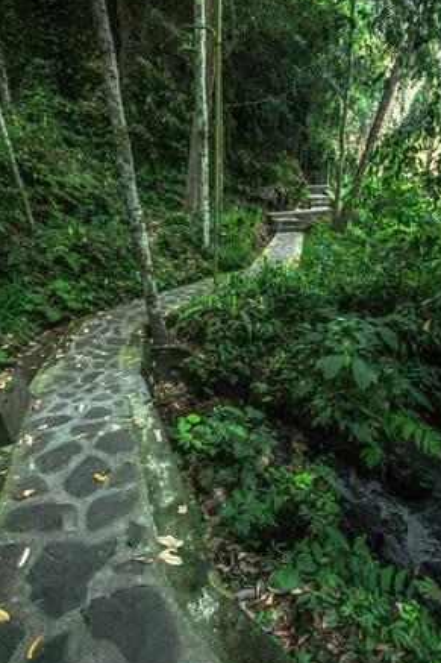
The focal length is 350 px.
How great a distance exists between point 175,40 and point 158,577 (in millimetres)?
14774

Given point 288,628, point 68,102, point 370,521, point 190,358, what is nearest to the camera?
point 288,628

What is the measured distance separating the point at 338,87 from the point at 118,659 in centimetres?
1462

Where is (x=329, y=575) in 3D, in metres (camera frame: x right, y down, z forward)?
(0.70, 1.55, 2.05)

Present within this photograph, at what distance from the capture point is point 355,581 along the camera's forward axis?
210 cm

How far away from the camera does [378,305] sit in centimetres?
488

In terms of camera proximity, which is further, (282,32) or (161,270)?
(282,32)

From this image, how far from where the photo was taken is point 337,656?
1703 millimetres

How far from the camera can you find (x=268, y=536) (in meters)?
2.58

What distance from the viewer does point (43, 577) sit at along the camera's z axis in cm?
201

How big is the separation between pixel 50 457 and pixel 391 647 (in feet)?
9.04

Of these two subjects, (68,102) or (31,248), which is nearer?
(31,248)

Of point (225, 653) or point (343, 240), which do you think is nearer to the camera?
point (225, 653)

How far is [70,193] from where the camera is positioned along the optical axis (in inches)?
327

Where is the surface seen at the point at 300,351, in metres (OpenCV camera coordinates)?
(0.95, 0.25, 3.99)

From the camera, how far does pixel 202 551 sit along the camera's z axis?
6.87 feet

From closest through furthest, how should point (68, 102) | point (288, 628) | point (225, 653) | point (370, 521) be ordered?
1. point (225, 653)
2. point (288, 628)
3. point (370, 521)
4. point (68, 102)

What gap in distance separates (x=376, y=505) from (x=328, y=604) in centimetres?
191

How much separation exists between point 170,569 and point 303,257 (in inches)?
296

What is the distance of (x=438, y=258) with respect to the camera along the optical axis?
15.3 feet

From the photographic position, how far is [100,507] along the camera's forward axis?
2.49m

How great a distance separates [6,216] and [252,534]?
6724mm

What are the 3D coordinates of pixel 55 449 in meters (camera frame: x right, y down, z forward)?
(-1.40, 1.04, 3.10)
